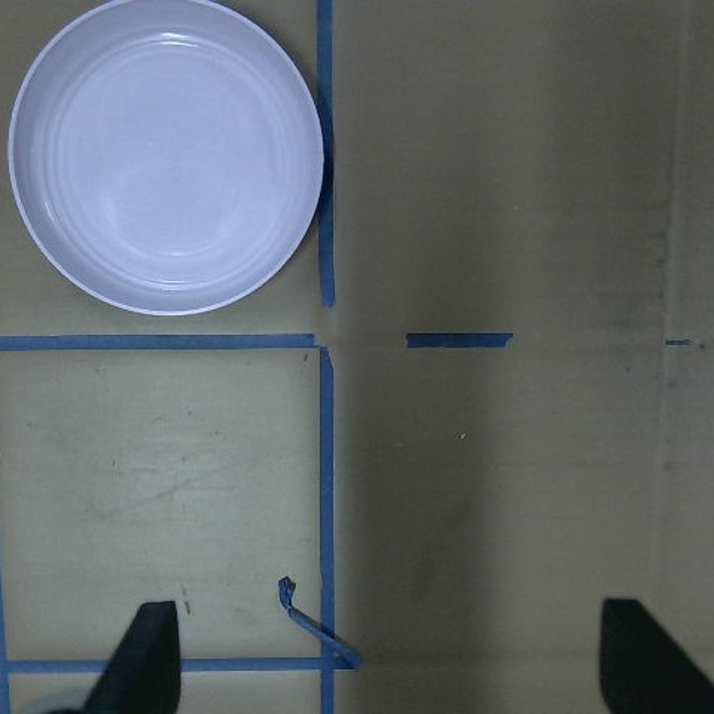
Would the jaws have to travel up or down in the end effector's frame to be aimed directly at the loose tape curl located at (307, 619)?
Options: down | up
down
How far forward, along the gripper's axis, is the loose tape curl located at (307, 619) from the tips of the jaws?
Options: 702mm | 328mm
328mm
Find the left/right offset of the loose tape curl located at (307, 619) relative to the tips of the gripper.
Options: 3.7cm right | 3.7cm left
3.7cm left
